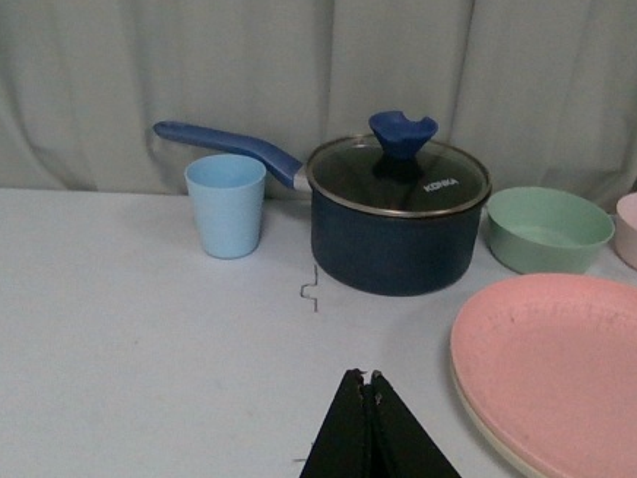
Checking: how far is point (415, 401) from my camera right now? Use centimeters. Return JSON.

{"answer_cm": 41.9}

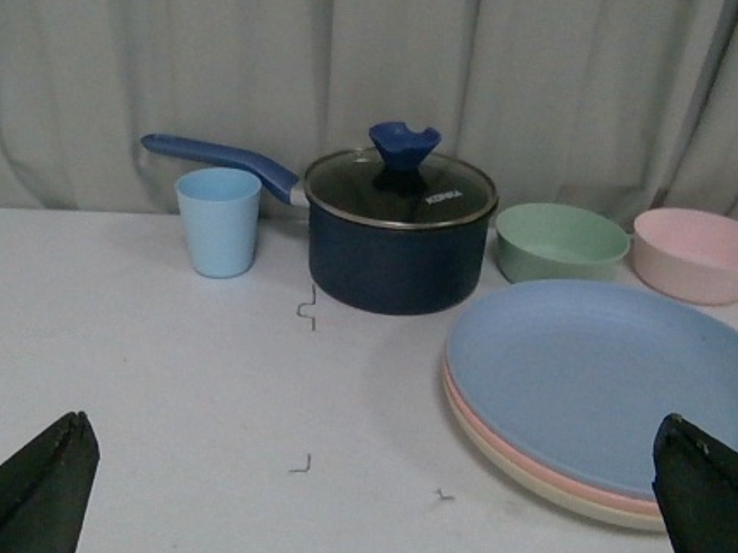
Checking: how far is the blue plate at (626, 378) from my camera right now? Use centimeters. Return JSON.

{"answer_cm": 52.3}

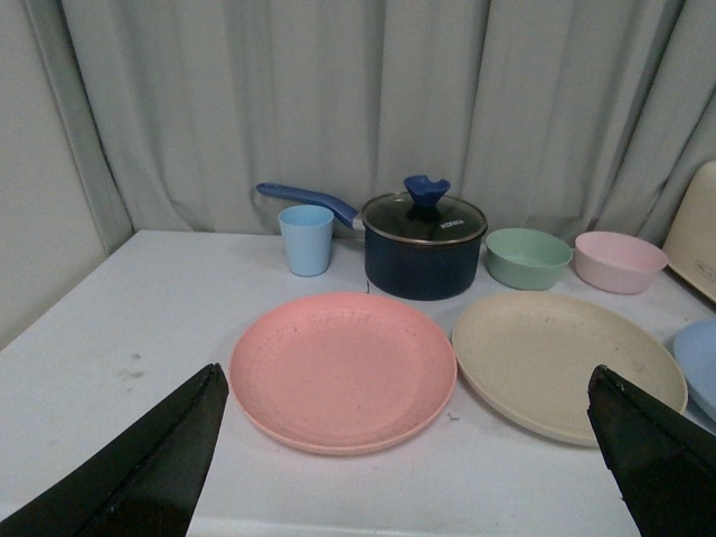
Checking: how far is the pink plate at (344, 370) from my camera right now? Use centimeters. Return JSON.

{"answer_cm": 47.1}

